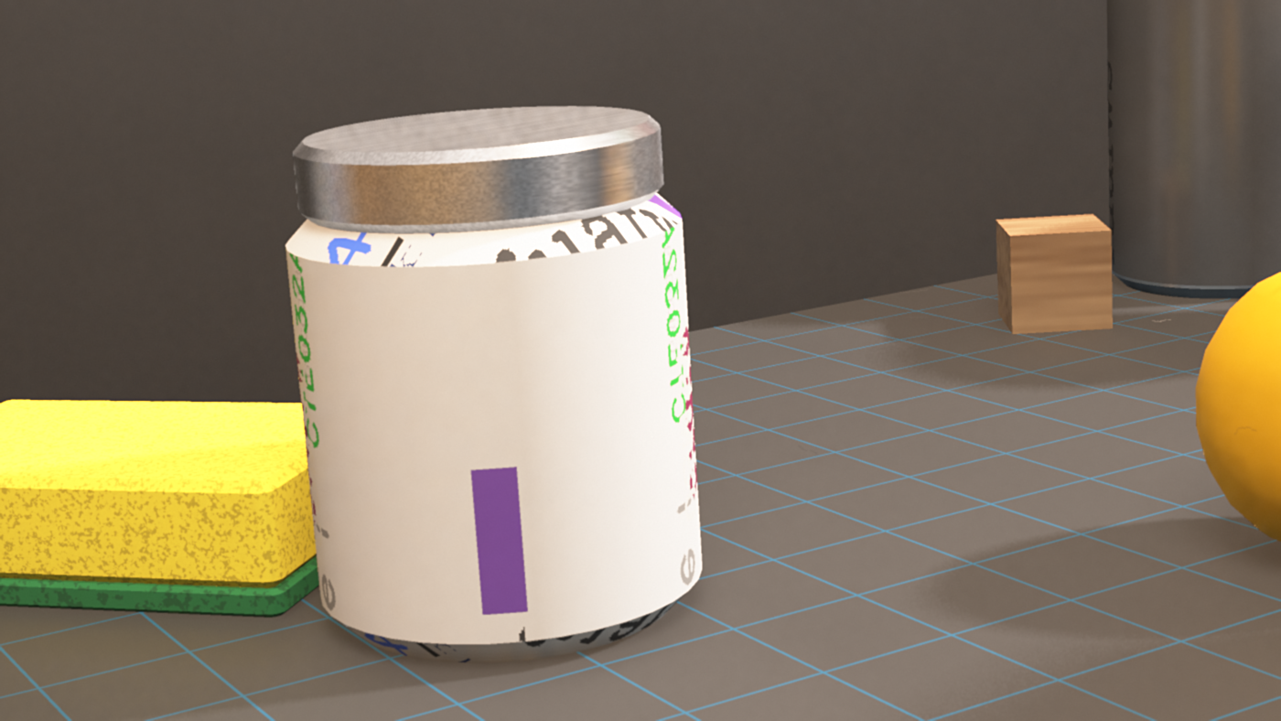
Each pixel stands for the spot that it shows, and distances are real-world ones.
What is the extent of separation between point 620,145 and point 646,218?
0.64 inches

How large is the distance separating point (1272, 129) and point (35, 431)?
1.279 ft

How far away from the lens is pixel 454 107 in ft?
3.188

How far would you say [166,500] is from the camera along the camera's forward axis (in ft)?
1.442

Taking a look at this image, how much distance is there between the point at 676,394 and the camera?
1.357 feet

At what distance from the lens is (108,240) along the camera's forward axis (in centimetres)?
89.9

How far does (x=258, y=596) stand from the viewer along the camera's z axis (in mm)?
439

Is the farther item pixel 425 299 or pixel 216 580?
pixel 216 580

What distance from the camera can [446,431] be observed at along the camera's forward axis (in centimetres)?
39.1

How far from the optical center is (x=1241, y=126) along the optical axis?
667mm

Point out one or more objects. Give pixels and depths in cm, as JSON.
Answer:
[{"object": "sponge", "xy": [156, 507], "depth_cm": 44.1}, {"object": "jar", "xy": [495, 380], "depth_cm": 38.9}]

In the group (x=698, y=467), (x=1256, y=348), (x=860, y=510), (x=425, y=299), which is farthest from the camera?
(x=698, y=467)

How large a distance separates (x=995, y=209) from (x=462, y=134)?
77.1 centimetres

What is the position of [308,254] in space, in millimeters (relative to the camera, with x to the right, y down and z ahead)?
(-62, -20, 401)

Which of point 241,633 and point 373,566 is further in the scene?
point 241,633

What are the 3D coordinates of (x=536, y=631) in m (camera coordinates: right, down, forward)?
(-0.019, 0.051, 0.400)

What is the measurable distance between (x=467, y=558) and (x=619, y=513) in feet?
0.098

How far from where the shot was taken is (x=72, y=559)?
1.474 feet
